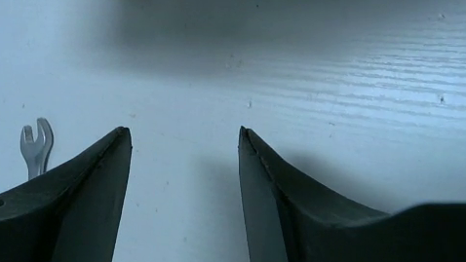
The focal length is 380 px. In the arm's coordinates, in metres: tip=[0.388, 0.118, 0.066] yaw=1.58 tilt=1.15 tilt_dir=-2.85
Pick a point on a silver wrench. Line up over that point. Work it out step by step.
Silver wrench: pixel (36, 152)
Going straight down, the gripper lands at: (239, 143)
Gap right in the image ≈ -0.161 m
Gap up in the image ≈ -0.003 m
Image right, in the arm's axes = (cos(yaw), sin(yaw)) = (cos(1.58), sin(1.58)) = (-0.009, 1.000)
Image up, in the arm's axes = (-sin(yaw), cos(yaw)) = (-1.000, -0.009)
Move = gap right × image right + gap up × image up = -0.161 × (-0.009, 1.000) + (-0.003) × (-1.000, -0.009) = (0.004, -0.161) m
New position = tip + move = (0.388, 0.118) + (0.004, -0.161) = (0.392, -0.043) m
Length of the move = √(0.004² + (-0.161)²) = 0.161 m
Lined up before moving (within 0.02 m)? 0.161 ≥ 0.02, so no
